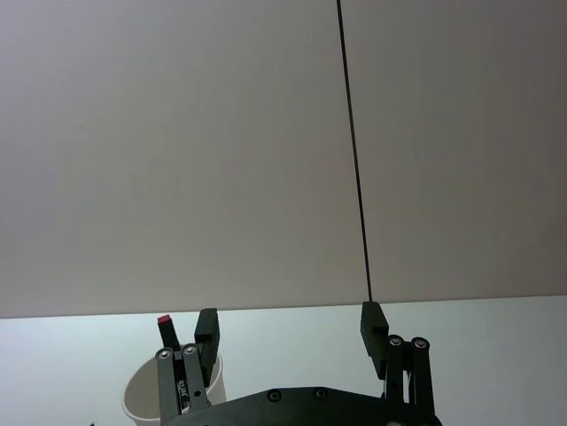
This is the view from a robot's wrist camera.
[request] Could you estimate how far point (215, 120) is from the camera in inches? Digits only.
[reply] 18.9
[request] Work out how far point (552, 176) is from point (379, 329). Report lengths in inches. Digits only.
[reply] 16.4
[request] What's the camera depth reading for point (299, 29) in inches? Digits only.
[reply] 16.6
[request] Give the depth of point (552, 176) relative to the camera. Report lengths in inches. Digits only.
[reply] 17.0
[request] Could you estimate how far point (531, 308) is from the camera in inches? Digits only.
[reply] 18.9
[request] Work out how far point (438, 102) is from the camera's viewpoint. Report lengths in inches. Digits only.
[reply] 16.7
[request] distance camera point (379, 329)
Report lengths in inches. Digits only.
[reply] 6.1
[request] How far back from the lens is point (425, 115) in inches? Digits only.
[reply] 17.0
